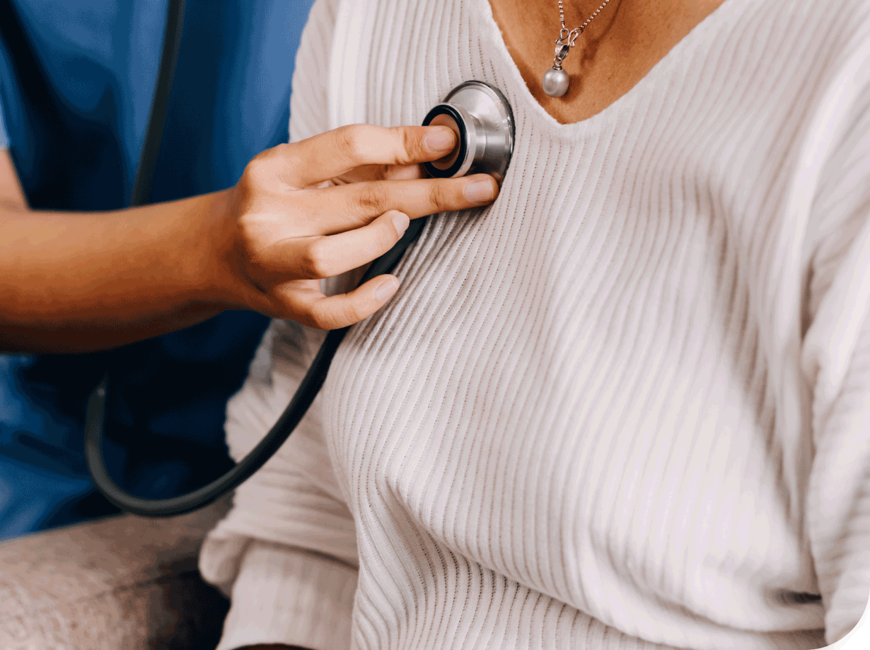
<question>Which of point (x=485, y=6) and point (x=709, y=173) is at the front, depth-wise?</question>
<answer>point (x=709, y=173)</answer>
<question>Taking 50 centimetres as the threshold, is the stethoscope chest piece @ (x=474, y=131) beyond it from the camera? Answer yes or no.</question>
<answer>No</answer>
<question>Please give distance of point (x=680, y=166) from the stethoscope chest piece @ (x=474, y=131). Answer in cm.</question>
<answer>10.0</answer>
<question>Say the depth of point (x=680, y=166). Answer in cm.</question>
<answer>33.6</answer>
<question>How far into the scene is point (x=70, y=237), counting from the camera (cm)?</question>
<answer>54.5</answer>
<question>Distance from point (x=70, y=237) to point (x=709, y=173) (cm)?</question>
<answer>39.8</answer>
